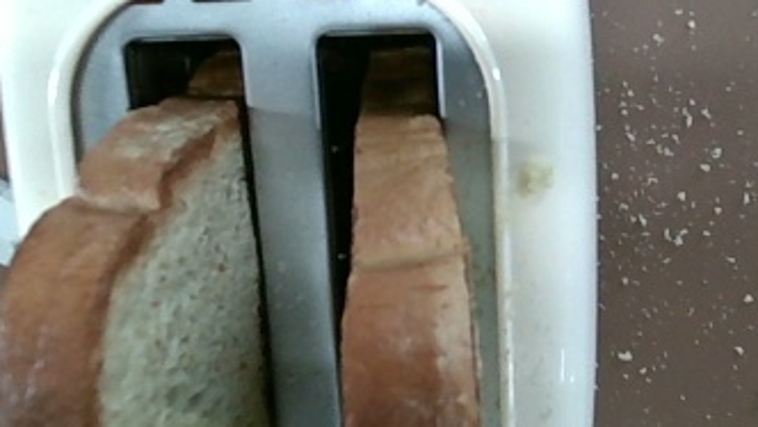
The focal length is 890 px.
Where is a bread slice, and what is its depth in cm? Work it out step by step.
Position in the image: (409, 357)
Endpoints: (343, 360), (475, 354)
Size in pixels = sqrt((475 - 343)^2 + (360 - 354)^2) = 132 px
True size: about 1.8 cm
Depth = focal length * true size / size in pixels = 890 * 1.8 / 132 = 12.1 cm
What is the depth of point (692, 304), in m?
0.36
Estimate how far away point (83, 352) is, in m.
0.12
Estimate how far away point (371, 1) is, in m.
0.18
